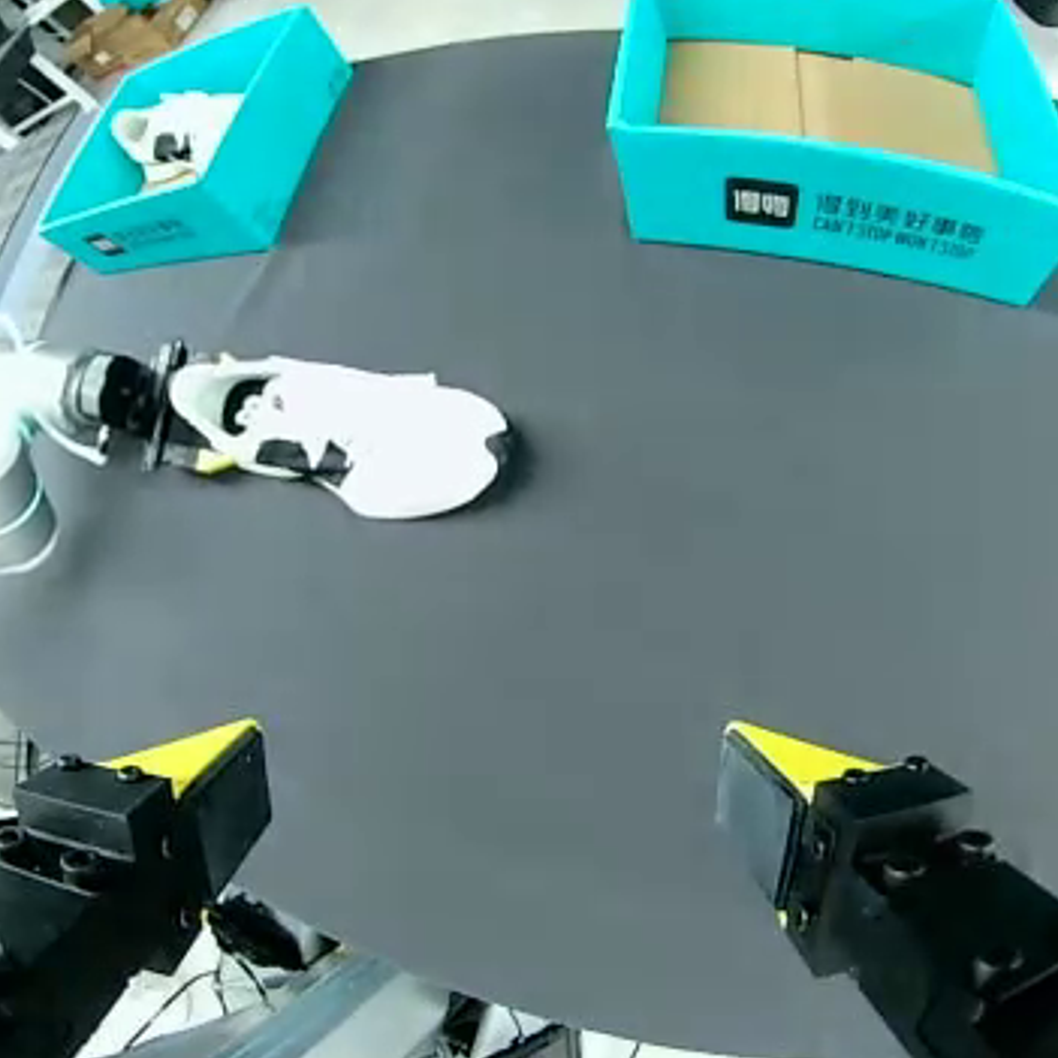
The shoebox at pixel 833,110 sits 47.2 cm from the camera.
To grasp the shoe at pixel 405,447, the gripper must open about 9.6 cm.
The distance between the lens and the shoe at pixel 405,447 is 46.8 cm.
